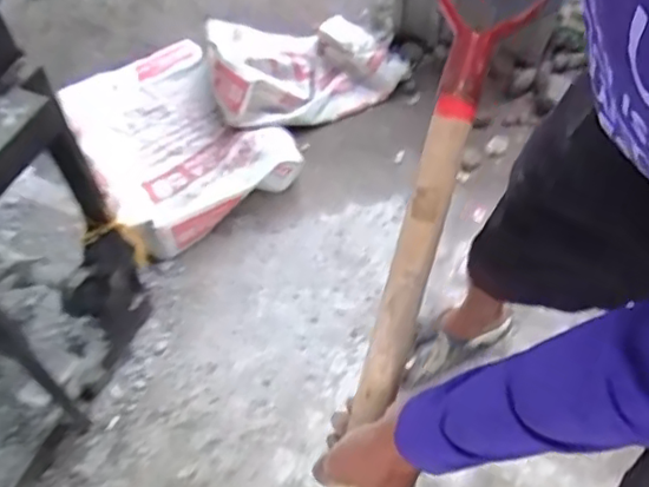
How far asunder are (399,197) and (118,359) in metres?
0.713

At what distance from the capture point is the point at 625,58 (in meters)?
0.272

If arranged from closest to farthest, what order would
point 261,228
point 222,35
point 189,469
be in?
point 189,469, point 261,228, point 222,35

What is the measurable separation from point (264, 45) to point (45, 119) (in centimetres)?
88.6

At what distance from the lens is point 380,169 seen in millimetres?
1674

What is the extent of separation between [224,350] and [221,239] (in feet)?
0.937

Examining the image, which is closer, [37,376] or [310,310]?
[37,376]

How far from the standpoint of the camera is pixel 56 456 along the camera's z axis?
1289 mm

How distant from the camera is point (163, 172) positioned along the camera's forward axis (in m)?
1.693

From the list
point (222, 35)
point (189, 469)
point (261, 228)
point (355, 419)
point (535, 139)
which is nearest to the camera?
point (355, 419)

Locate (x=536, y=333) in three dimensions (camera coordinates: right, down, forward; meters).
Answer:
(0.415, 0.176, 1.360)

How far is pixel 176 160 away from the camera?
5.627 feet

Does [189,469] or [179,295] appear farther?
[179,295]

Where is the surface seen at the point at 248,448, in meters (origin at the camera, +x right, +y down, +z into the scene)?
(-0.140, 0.379, 1.279)

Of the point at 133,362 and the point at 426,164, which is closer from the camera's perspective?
the point at 426,164

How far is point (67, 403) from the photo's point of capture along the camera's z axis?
1.297 m

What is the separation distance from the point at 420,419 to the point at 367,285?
0.954m

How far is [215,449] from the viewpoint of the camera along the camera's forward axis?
50.64 inches

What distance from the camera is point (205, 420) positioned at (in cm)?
132.4

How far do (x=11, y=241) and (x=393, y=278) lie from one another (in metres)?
1.277

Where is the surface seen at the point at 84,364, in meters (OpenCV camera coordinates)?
(-0.460, 0.233, 1.327)

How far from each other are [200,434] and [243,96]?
0.780 metres

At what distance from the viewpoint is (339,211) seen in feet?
5.265
